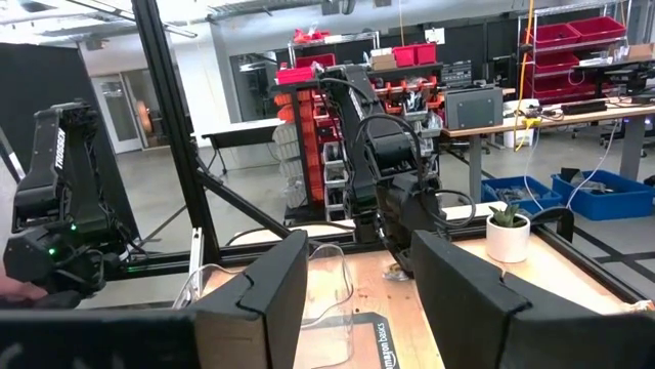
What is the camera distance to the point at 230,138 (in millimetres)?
4313

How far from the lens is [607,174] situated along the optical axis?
8.409 ft

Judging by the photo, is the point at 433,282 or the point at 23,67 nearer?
the point at 433,282

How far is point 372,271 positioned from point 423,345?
0.214m

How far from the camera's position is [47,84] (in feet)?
7.421

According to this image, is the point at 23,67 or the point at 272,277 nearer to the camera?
the point at 272,277

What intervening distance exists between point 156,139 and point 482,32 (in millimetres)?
4805

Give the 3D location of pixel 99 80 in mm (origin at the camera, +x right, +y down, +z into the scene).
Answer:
(-3244, -1494, 4638)

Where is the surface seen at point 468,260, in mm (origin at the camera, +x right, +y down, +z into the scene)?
(34, 18, 80)

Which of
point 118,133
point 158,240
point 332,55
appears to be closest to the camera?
point 158,240

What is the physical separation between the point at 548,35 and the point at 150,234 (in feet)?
16.644

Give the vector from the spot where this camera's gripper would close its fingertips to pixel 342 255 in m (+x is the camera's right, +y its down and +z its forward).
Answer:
(0.019, 0.134, 0.618)

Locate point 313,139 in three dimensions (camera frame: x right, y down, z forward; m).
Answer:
(-0.118, -0.357, 2.564)

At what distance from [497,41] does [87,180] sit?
4809 millimetres

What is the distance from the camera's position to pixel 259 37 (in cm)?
478.5

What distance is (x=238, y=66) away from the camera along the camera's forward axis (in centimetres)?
488.9

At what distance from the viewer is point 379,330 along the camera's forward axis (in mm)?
513

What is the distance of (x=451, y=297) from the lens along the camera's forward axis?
7.9 cm

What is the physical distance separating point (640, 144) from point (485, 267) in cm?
342.6

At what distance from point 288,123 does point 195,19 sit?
10.365ft

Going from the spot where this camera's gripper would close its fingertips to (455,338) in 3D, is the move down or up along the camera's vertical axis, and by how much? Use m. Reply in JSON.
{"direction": "down", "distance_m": 0.017}

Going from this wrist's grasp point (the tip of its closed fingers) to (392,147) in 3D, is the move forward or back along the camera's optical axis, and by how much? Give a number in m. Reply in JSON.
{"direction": "forward", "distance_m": 0.419}

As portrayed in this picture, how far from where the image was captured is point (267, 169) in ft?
15.315

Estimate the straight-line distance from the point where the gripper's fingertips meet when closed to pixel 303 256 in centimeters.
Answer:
2.7

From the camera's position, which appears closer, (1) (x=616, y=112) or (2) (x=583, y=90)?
(1) (x=616, y=112)

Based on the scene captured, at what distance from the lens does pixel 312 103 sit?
2.435 metres

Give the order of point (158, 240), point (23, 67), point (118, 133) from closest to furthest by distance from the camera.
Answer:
point (23, 67)
point (158, 240)
point (118, 133)
